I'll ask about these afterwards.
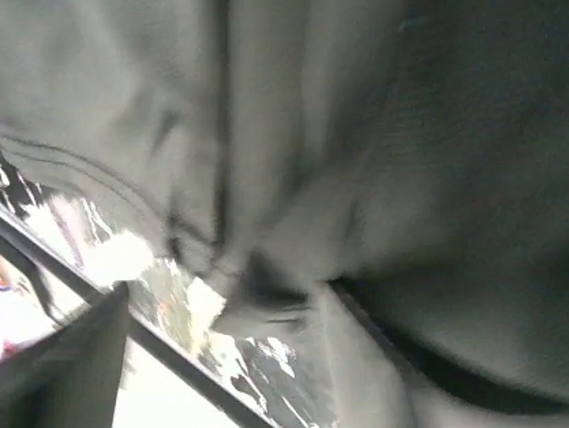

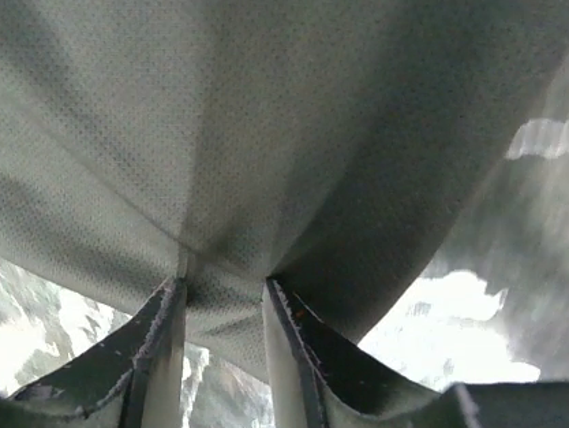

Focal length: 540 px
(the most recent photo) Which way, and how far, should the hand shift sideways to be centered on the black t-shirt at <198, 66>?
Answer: Approximately 0.5 cm left.
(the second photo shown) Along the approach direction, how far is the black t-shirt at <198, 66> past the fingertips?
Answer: Roughly 1.3 cm ahead of the tips.
